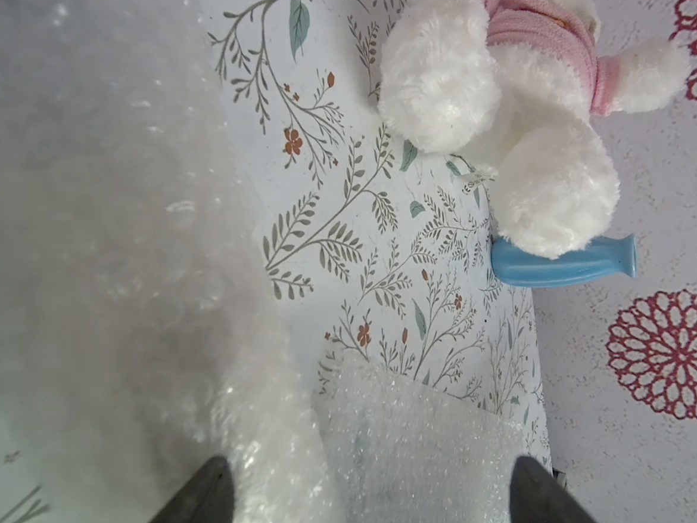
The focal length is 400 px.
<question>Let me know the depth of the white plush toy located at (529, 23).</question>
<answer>About 12.4 in</answer>
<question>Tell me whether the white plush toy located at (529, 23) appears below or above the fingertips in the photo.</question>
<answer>Above</answer>
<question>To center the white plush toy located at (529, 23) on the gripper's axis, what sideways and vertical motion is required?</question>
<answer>Right by 4.8 in, up by 3.8 in</answer>
